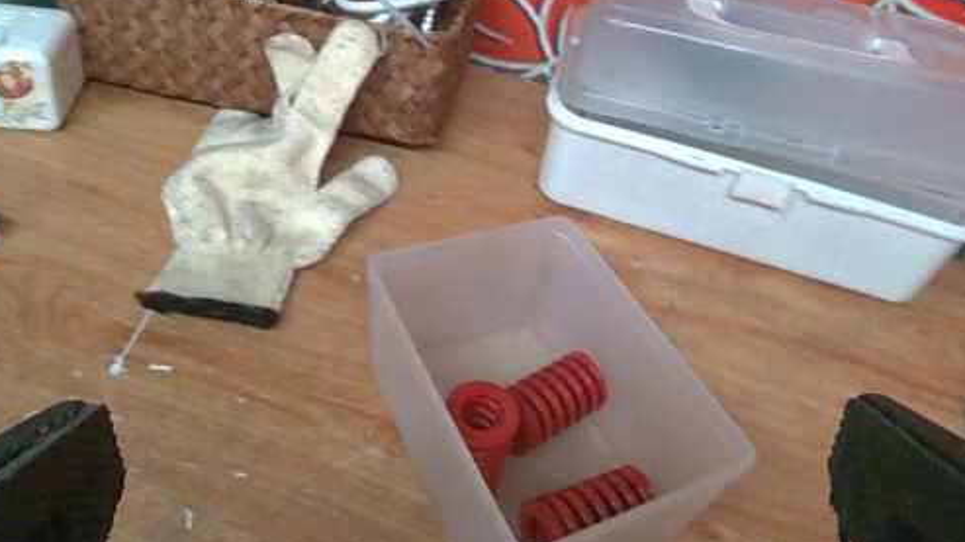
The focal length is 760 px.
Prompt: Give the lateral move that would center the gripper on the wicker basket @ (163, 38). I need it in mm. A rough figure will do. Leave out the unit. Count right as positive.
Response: -201

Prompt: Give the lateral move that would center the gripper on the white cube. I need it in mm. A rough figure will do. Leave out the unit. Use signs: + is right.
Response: -267

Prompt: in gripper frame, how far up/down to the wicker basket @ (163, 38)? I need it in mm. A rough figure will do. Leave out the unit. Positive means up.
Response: -68

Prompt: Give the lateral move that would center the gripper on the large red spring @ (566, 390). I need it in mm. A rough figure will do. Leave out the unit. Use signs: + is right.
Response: 41

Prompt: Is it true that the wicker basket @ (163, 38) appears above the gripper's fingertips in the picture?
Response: yes

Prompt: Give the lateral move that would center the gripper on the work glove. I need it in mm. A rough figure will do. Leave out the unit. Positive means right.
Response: -125

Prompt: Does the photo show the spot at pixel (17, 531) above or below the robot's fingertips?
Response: below

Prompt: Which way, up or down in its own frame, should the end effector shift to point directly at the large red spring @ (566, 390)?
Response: down

